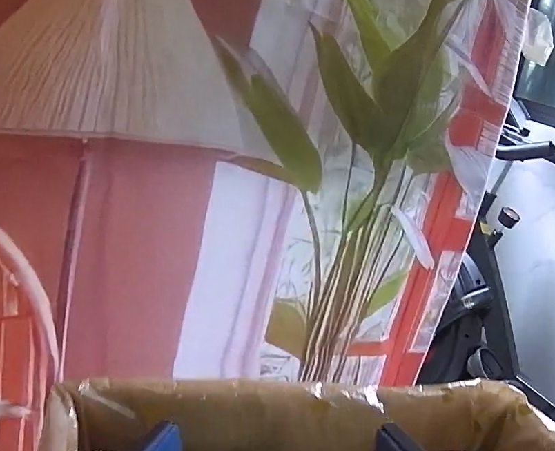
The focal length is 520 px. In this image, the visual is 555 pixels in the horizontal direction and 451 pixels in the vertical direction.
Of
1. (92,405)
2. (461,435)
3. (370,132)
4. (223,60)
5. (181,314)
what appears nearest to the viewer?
(92,405)

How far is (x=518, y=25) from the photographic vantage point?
21.82 inches

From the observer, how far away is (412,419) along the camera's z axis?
0.280m

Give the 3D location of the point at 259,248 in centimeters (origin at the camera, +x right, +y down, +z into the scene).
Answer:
(-1.6, 2.0, 45.1)

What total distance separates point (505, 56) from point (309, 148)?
30.8cm

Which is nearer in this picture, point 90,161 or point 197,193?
point 90,161

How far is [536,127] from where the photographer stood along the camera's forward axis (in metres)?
1.406

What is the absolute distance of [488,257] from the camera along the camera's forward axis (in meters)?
1.212

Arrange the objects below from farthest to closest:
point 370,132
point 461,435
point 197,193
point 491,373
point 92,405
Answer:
point 491,373 > point 370,132 > point 197,193 > point 461,435 > point 92,405

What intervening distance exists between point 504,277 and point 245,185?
1.271 m

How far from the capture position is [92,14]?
296 mm

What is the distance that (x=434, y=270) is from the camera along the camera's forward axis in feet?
2.033

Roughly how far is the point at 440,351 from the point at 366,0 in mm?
1093

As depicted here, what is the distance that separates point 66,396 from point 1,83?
0.195 m

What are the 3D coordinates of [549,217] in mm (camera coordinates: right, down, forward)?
(779, -49, 1339)

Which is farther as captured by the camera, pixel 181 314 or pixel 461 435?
pixel 181 314

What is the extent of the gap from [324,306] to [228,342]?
0.351 feet

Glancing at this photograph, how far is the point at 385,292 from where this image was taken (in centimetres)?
56.1

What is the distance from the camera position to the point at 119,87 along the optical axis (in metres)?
0.328

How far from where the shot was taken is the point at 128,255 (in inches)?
14.86

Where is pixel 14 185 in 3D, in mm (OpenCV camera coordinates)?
(-171, -32, 306)

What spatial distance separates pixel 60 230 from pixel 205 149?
12.2cm

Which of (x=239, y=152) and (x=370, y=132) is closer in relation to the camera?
(x=239, y=152)
